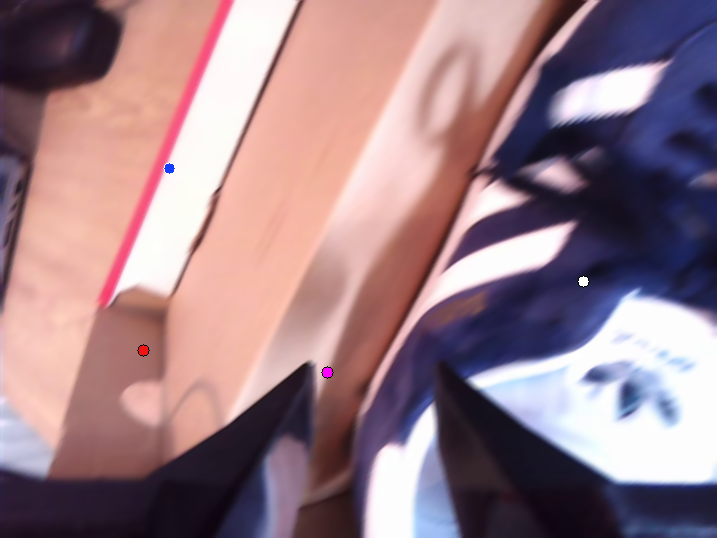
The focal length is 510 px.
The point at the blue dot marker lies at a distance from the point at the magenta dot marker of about 20.4 cm.
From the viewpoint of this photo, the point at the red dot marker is 34.5 cm away.
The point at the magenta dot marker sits 21.5 cm from the camera.
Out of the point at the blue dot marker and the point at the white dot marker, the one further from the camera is the point at the blue dot marker.
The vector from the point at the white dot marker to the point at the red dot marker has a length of 29.7 cm.
